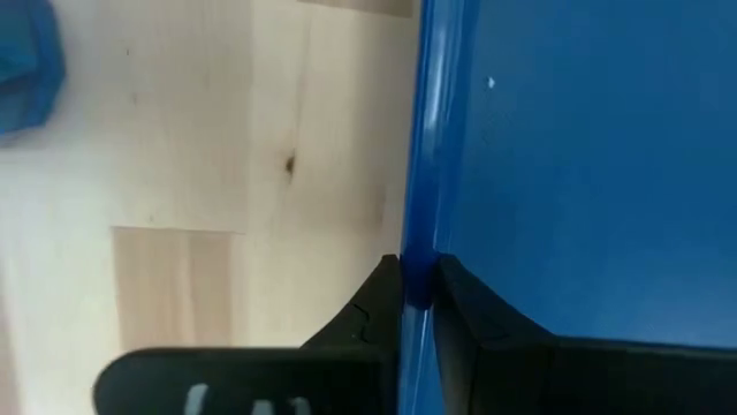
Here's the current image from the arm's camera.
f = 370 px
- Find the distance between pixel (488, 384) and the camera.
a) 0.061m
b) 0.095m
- a
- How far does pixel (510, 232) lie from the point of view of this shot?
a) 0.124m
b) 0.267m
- a
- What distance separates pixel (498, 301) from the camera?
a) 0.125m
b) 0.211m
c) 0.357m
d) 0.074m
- d
